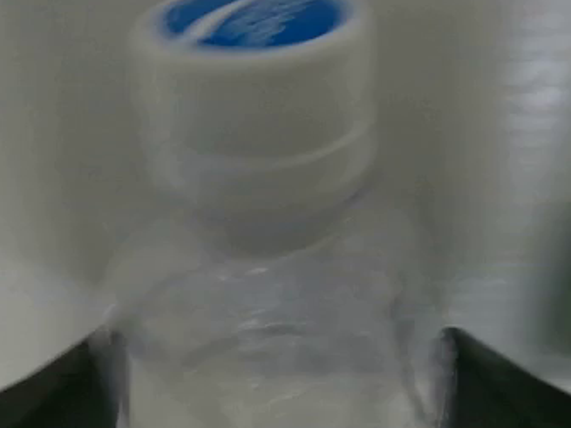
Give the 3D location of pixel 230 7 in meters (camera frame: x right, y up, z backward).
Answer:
(-0.009, 0.034, -0.112)

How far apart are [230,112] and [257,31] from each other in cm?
1.4

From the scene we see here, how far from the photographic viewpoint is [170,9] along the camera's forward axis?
0.378 feet

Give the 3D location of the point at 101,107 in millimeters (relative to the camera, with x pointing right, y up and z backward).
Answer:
(-35, 20, -129)

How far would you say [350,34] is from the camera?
11.4 centimetres

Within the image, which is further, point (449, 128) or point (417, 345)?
point (417, 345)

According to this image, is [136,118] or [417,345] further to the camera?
[417,345]

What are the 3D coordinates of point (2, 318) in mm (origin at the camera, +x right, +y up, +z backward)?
(-72, -27, -169)

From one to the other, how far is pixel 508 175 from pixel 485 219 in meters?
0.011

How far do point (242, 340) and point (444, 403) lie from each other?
1.76 inches

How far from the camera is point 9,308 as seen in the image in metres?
0.166

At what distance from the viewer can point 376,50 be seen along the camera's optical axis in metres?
0.118

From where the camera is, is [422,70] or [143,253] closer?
[422,70]

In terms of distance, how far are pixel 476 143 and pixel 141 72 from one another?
0.064 m

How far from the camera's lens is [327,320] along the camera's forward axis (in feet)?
0.449

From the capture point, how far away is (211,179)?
0.400 feet

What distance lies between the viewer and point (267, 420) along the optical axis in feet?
0.478

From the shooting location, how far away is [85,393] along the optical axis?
12.0 cm

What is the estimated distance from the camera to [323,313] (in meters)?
0.136

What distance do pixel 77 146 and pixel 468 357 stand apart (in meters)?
0.086

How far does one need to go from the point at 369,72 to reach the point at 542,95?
0.032m
